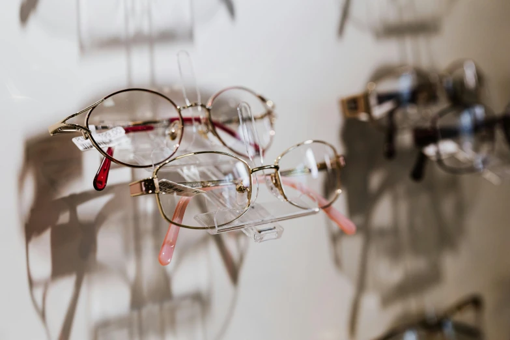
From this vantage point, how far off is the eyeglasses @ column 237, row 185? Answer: 305 mm.
